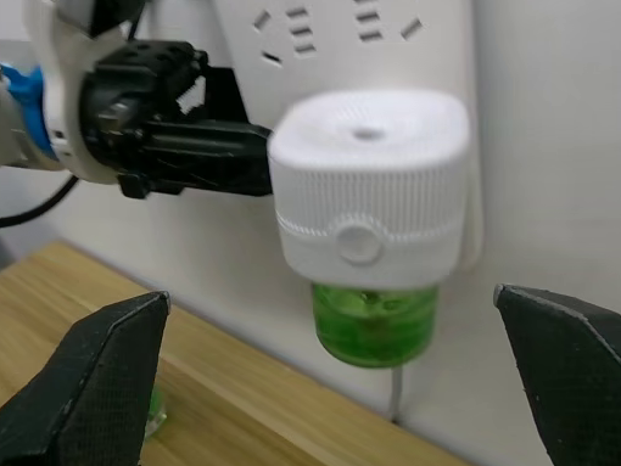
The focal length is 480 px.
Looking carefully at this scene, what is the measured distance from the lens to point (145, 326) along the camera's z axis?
86mm

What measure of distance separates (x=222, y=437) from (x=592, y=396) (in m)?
0.315

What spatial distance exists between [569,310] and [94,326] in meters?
0.080

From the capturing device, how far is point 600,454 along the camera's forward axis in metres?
0.068

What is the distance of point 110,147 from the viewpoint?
192 mm

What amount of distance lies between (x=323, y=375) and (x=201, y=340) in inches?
4.43

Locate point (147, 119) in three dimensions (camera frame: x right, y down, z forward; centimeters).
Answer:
(-6.5, -4.5, 18.8)

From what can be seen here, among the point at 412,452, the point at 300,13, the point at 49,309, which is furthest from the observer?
the point at 49,309

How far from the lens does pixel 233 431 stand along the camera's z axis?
0.341m

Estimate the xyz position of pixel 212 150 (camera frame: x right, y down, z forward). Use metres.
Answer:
(-0.037, -0.031, 0.179)

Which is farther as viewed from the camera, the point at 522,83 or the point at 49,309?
the point at 49,309

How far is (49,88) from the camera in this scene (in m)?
0.186

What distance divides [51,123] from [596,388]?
0.668ft

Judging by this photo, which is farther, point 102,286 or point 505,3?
point 102,286

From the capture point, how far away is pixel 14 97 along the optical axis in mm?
206

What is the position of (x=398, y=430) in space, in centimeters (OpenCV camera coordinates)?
(6.3, 14.2, 33.3)

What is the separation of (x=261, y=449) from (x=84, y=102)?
0.837 feet

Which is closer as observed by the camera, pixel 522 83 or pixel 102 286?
pixel 522 83

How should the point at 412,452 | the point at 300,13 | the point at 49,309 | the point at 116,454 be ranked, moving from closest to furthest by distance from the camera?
the point at 116,454, the point at 300,13, the point at 412,452, the point at 49,309

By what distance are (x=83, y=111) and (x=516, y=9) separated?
6.71 inches

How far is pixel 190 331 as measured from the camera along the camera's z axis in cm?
42.5

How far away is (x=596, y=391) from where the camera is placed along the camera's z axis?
0.070 metres

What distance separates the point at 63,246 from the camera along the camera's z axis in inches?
22.45
